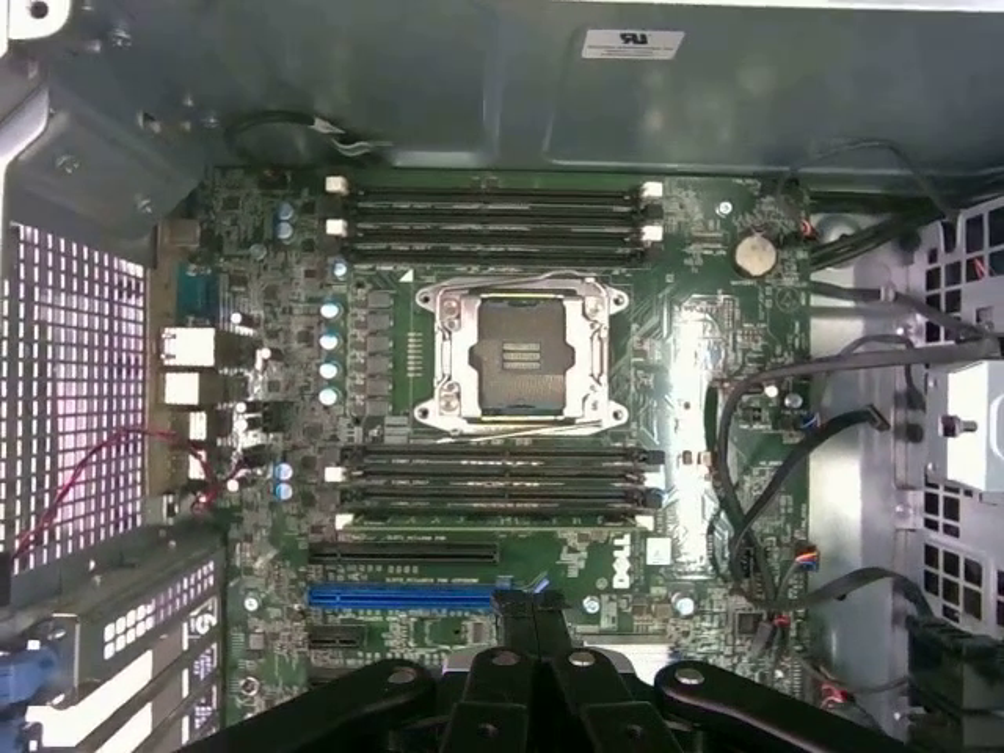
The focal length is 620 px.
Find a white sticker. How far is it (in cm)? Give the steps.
Pixel: (604, 43)
Edges: (584, 44), (680, 44)
Span in the image = 680 - 584 = 96 px
Real span: about 3.0 cm
Depth = focal length * real span / span in the image = 620 * 3.0 / 96 = 19.4 cm
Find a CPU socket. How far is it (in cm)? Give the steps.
Pixel: (521, 341)
Edges: (435, 354), (607, 354)
Span in the image = 607 - 435 = 172 px
Real span: about 8.4 cm
Depth = focal length * real span / span in the image = 620 * 8.4 / 172 = 30.3 cm
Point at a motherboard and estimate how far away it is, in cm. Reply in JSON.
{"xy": [476, 408], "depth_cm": 29.7}
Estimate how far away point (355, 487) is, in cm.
29.7
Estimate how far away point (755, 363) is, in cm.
30.7
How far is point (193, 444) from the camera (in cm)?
28.7
